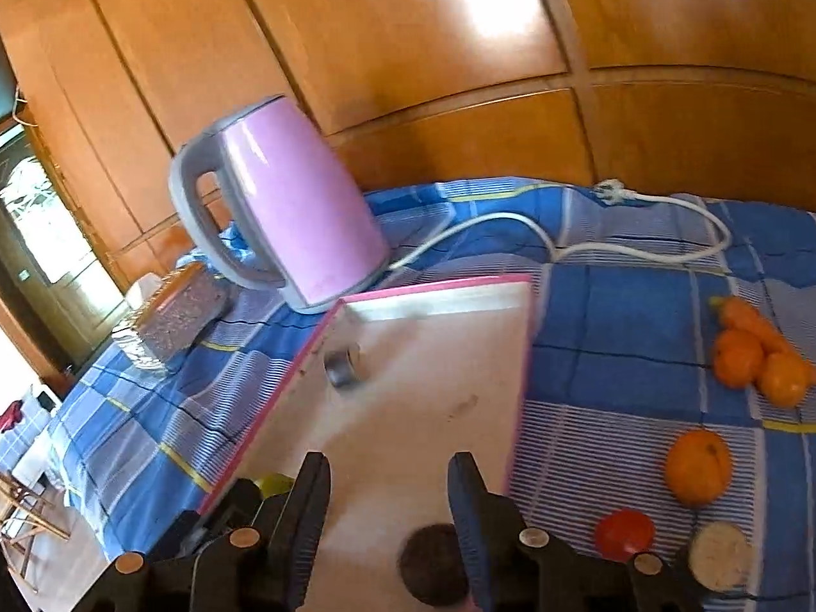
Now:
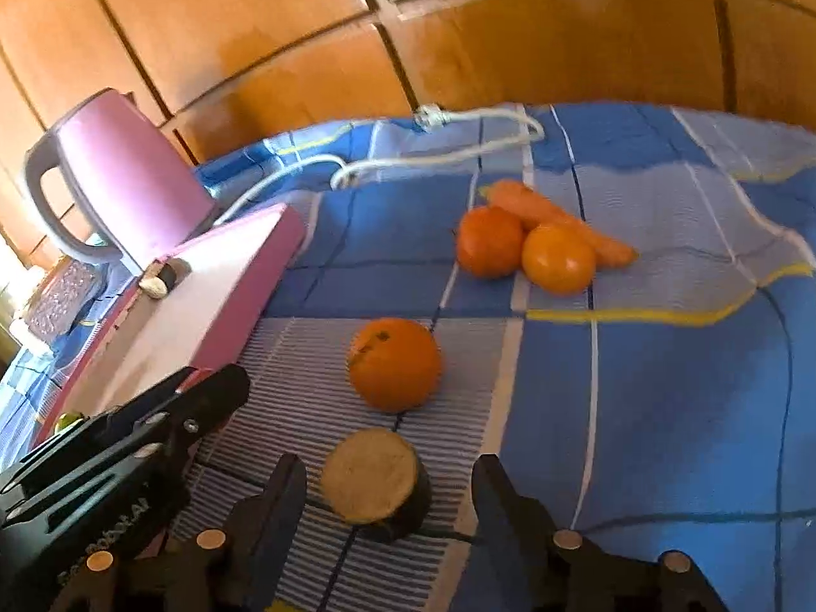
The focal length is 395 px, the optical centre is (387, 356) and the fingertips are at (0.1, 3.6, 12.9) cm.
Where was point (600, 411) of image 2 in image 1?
[815, 503]
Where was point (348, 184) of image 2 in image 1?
[567, 260]
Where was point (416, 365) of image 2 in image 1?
[725, 472]
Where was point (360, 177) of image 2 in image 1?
[574, 255]
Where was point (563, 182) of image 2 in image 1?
[757, 294]
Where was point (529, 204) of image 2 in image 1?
[760, 327]
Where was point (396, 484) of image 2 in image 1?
[739, 565]
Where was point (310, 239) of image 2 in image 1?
[544, 316]
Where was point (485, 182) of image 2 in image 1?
[707, 289]
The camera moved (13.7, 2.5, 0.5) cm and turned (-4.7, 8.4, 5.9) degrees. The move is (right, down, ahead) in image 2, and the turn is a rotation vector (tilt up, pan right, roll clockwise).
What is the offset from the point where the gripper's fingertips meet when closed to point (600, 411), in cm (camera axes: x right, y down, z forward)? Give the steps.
In image 1: (815, 503)
Lens distortion: too large to triangulate
Depth ≈ 13.4 cm
Right of the camera ≈ 8.1 cm
Down from the camera ≈ 2.1 cm
Offset = (right, down, depth) − fingertips = (8.1, 2.1, 13.4) − (0.1, 3.6, 12.9) = (8.0, -1.5, 0.5) cm
Is that point where the fingertips would close? no
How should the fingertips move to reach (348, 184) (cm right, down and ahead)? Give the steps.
In image 1: (567, 260)
Lens distortion: too large to triangulate
Depth ≈ 31.6 cm
Right of the camera ≈ -3.4 cm
Down from the camera ≈ -14.8 cm
Offset = (right, down, depth) − fingertips = (-3.4, -14.8, 31.6) − (0.1, 3.6, 12.9) = (-3.5, -18.4, 18.7) cm
Is that point where the fingertips would close? no
